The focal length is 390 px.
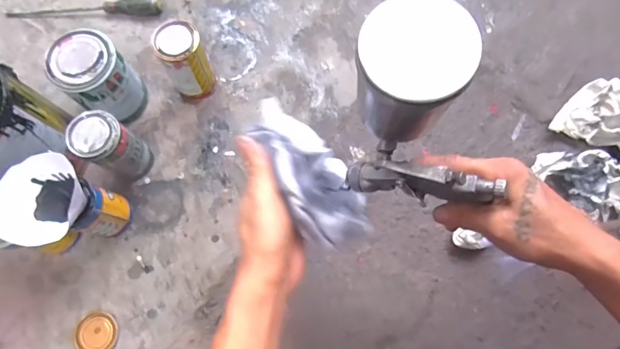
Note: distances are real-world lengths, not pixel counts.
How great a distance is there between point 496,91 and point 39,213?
0.76 meters

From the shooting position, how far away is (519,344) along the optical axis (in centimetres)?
64.4

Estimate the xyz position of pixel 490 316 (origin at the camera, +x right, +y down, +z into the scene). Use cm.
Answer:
(29.8, 23.5, 64.6)

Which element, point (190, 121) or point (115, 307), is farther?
point (190, 121)

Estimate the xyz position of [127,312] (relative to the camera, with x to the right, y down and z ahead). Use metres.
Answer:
(-0.289, 0.218, 0.616)

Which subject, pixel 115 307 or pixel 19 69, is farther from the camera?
pixel 19 69

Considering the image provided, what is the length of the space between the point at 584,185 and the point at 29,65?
998mm

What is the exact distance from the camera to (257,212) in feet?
1.10

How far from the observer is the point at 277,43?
73.8cm

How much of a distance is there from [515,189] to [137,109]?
597mm

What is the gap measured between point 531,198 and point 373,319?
1.309 ft

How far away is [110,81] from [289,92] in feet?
0.95

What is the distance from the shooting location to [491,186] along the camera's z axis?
312mm

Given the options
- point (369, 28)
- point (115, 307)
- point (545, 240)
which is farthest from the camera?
point (115, 307)

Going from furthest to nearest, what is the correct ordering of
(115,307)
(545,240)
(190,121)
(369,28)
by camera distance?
(190,121) > (115,307) > (545,240) > (369,28)

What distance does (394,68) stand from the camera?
0.26m

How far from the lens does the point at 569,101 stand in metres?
0.70

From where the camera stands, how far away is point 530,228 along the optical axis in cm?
30.5

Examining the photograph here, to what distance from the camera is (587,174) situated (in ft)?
2.13

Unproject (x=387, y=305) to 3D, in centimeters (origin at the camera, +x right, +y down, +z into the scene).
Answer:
(12.7, 21.4, 64.1)

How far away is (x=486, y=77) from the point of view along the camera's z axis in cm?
71.7

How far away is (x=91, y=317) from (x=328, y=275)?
0.38 m
